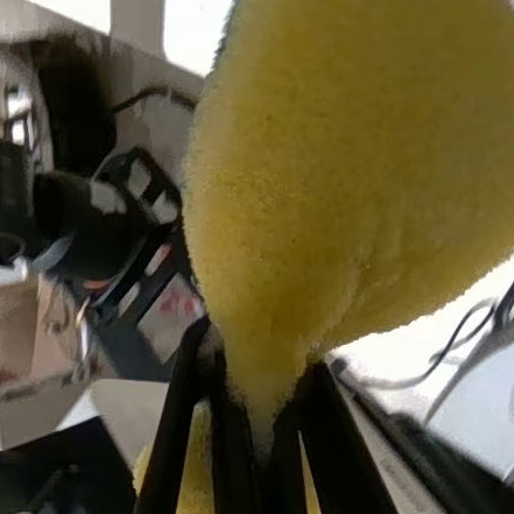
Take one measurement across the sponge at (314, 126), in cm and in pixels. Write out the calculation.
True size ≈ 4.9 cm
Endpoints: (231, 13), (445, 303)
Size in pixels = √((445 - 231)² + (303 - 13)²) = 360 px
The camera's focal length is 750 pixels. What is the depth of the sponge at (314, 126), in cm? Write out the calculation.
Depth = focal length × true size / size in pixels = 750 × 4.9 / 360 = 10.2 cm
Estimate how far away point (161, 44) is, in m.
0.52
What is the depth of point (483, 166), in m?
0.10
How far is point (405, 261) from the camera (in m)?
0.10
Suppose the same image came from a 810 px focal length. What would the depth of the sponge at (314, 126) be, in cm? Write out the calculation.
Depth = focal length × true size / size in pixels = 810 × 4.9 / 360 = 11.0 cm
